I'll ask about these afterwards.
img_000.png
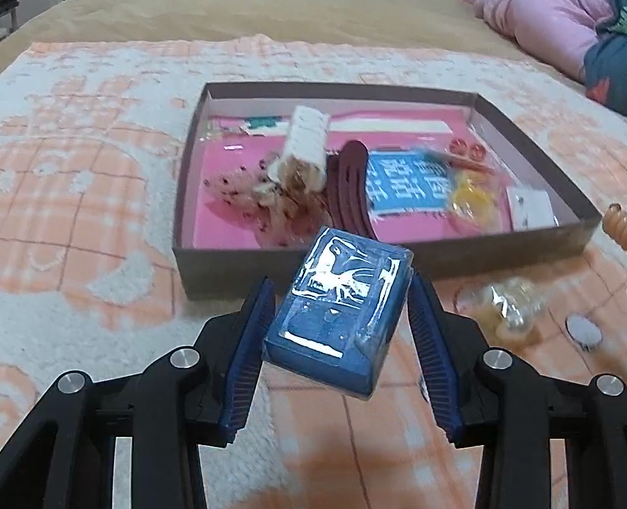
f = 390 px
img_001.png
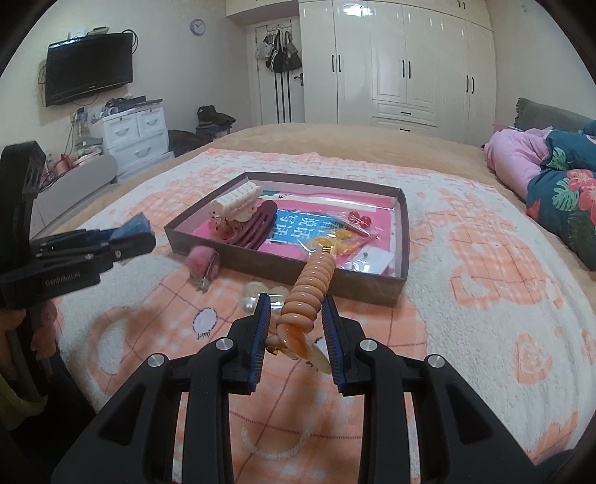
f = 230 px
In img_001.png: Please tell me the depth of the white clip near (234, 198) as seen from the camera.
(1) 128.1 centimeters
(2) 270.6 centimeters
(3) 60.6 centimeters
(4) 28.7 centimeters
4

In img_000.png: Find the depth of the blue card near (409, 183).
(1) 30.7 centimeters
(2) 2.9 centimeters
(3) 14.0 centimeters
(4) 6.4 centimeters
1

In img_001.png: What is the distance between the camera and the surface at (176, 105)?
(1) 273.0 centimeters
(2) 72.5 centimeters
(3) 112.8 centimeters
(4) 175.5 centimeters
4

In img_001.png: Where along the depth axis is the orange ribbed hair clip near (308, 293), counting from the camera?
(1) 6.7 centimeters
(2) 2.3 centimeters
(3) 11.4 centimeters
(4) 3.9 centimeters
3

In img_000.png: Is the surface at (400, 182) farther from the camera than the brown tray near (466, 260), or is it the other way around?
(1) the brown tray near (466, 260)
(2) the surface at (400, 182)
2

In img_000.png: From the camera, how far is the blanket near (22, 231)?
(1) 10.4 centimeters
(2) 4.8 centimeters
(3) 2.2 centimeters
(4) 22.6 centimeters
4

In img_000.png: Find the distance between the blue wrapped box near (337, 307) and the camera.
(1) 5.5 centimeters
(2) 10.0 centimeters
2

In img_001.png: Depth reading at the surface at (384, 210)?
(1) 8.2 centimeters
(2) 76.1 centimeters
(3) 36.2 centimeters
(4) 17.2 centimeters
3

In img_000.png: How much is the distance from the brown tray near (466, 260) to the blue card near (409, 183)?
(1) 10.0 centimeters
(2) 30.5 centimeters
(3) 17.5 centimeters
1

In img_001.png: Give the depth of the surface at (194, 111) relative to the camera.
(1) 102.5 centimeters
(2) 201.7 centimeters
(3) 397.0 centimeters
2

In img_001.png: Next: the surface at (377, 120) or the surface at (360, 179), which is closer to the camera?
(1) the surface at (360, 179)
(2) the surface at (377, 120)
1

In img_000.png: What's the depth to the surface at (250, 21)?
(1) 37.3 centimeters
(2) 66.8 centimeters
2

